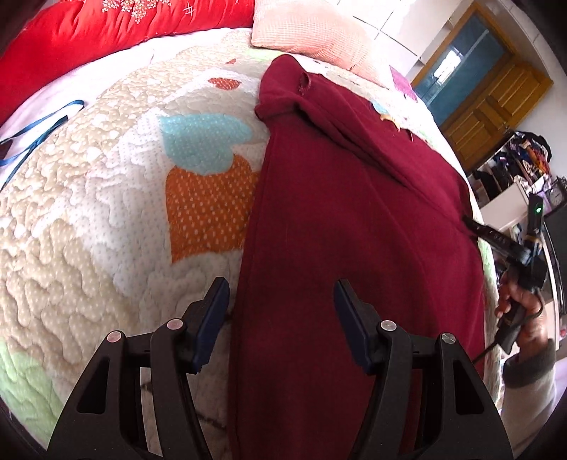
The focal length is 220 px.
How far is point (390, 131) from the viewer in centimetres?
31.2

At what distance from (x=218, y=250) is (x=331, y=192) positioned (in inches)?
4.03

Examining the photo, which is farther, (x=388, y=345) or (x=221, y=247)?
(x=221, y=247)

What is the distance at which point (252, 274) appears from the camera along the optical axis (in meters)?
0.125

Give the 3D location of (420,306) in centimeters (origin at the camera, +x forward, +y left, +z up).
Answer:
(15.0, -11.9, -6.4)

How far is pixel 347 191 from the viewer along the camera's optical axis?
18.4 cm

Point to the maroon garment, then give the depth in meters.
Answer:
(354, 219), 0.170 meters

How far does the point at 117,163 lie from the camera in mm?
134

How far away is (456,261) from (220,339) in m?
0.281

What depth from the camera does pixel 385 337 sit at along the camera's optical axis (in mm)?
68

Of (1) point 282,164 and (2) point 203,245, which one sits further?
(1) point 282,164

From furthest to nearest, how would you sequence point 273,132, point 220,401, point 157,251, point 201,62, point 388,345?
point 201,62 > point 273,132 > point 157,251 > point 220,401 > point 388,345

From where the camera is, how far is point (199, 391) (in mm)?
93

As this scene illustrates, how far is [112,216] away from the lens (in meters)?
0.114

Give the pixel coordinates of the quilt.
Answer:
(89, 219)

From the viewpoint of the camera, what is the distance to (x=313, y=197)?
0.548 ft

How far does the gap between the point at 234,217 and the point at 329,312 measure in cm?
8.9

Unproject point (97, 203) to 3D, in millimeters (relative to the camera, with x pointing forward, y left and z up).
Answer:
(113, 128, 20)

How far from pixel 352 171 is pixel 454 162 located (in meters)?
0.470
